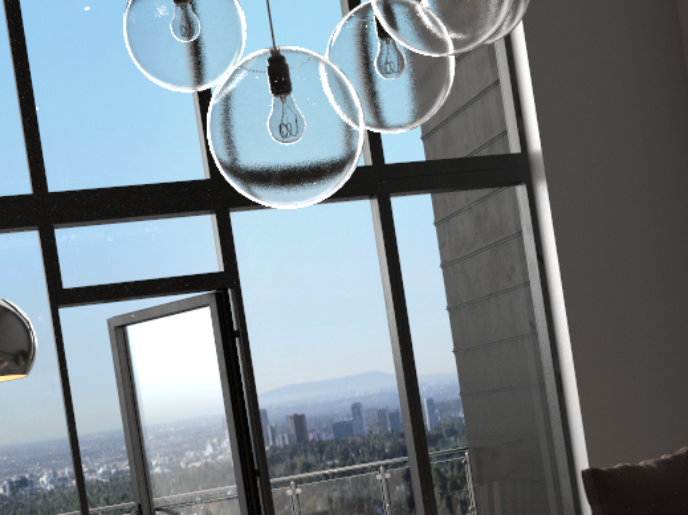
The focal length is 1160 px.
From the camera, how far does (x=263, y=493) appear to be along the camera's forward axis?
572 cm

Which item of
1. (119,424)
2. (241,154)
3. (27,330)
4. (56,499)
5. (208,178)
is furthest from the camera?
(119,424)

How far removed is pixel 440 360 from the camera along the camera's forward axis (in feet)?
20.3

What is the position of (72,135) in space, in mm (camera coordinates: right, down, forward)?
(-1329, -585, 5830)

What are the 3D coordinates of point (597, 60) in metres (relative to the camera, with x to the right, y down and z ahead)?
(1.37, -1.05, 6.42)

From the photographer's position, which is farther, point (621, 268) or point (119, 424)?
point (119, 424)

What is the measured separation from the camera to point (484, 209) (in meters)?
6.39

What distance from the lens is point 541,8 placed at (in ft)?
20.9

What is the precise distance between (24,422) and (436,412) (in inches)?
83.1

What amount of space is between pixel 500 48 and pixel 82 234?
2.49 meters

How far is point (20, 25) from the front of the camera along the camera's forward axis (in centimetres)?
574

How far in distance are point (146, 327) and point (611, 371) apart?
98.4 inches

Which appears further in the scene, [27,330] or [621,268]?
[621,268]

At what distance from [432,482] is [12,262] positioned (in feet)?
7.76

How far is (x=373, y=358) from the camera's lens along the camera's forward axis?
6073mm

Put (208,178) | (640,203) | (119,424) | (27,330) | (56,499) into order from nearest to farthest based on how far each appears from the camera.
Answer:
(27,330) < (56,499) < (208,178) < (640,203) < (119,424)

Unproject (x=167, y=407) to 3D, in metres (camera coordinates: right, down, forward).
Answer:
(-0.94, 0.80, 6.14)

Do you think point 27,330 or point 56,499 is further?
point 56,499

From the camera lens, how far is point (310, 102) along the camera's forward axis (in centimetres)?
170

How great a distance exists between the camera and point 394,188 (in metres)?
6.15

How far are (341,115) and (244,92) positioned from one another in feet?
0.47

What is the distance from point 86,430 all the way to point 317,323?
17172 mm

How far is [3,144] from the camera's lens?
5.73 metres
